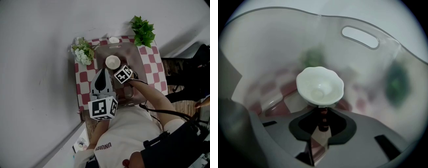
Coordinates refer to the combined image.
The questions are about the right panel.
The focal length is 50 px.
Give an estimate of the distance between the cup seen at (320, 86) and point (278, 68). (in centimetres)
19.0 centimetres

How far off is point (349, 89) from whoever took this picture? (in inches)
6.5 inches

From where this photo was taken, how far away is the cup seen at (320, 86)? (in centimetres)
14.0 centimetres

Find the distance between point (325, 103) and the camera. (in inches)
3.8 inches

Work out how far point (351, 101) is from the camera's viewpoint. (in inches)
6.6 inches

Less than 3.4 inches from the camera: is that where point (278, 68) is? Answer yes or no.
No

